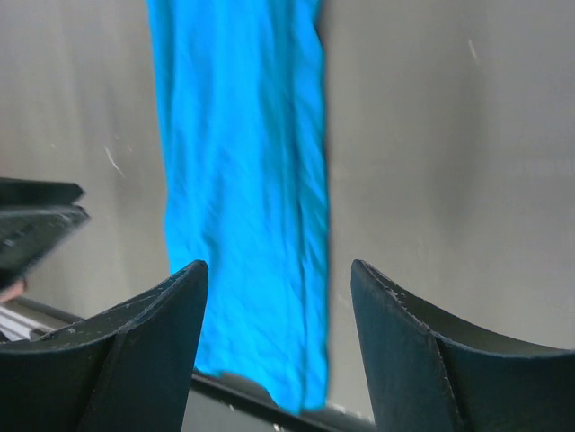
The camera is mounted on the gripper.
[request] From where this photo was taken, how far away is the spot at pixel (245, 382)?
1. 65.8cm 2. 17.3cm 3. 33.7cm
[reply] 3
[request] How far does the camera sit from the spot at pixel (148, 344)?
1. 8.2cm 2. 5.5cm 3. 12.5cm
[reply] 1
[request] How much farther away does the spot at pixel (351, 108) sit than the spot at pixel (517, 56)?
1. 1.8cm 2. 2.9cm 3. 4.8cm
[reply] 3
[request] Please report the distance between the lens and the spot at pixel (424, 277).
1. 9.8cm 2. 21.2cm
[reply] 2
